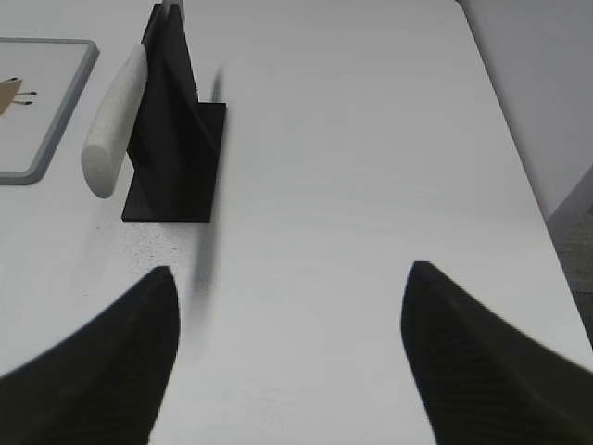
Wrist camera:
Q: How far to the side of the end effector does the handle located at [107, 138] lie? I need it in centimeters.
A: Taken left-right from the claw, the handle located at [107, 138] is located 10.3 cm left.
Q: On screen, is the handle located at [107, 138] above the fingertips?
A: Yes.
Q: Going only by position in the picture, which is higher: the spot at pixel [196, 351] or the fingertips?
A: The fingertips are higher in the picture.
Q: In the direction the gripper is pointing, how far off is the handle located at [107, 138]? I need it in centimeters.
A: Along the tool axis, the handle located at [107, 138] sits beyond the tool tip by 15.6 cm.
